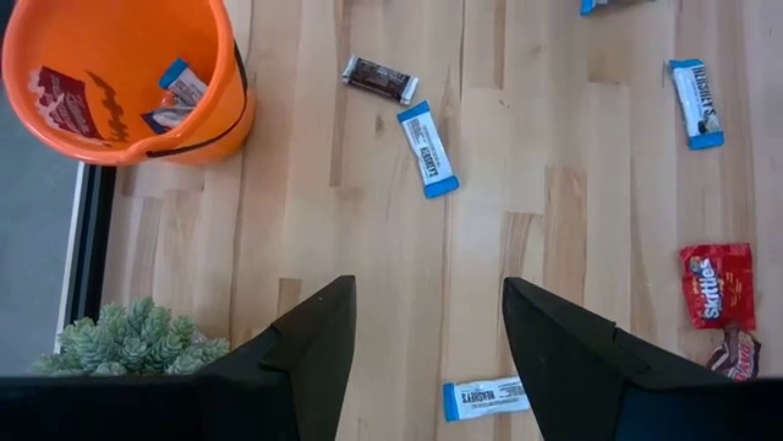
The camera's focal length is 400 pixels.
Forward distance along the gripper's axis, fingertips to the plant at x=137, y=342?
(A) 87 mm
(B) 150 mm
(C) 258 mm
(B)
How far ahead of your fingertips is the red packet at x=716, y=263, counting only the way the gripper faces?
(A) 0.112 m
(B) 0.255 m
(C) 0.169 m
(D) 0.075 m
(B)
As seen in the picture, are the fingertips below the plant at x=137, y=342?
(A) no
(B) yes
(A)
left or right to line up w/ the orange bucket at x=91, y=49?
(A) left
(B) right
(A)
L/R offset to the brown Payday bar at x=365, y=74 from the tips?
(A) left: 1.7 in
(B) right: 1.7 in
(A)
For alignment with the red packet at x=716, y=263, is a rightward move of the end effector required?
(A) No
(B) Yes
(B)
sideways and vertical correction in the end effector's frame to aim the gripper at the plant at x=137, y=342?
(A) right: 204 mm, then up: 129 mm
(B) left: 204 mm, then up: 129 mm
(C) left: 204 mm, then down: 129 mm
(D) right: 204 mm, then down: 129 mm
(C)
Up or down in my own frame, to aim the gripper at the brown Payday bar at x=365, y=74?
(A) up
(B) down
(A)
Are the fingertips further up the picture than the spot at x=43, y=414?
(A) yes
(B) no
(A)
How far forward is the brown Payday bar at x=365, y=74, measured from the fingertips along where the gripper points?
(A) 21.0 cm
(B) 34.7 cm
(B)
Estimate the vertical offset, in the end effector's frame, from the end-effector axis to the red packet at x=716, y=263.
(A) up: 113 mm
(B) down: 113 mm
(B)
